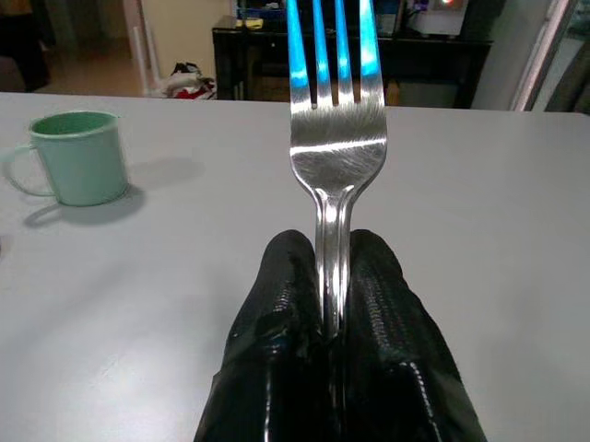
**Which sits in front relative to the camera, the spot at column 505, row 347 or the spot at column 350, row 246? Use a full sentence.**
Between the spot at column 505, row 347 and the spot at column 350, row 246, the one that comes first in depth is the spot at column 350, row 246.

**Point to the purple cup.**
The camera can't see the purple cup from here.

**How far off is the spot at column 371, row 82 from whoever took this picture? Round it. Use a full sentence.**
The camera sees the spot at column 371, row 82 at a depth of 0.11 metres.

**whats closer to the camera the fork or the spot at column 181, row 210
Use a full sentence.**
Depth-wise, of the fork and the spot at column 181, row 210, the nearer is the fork.

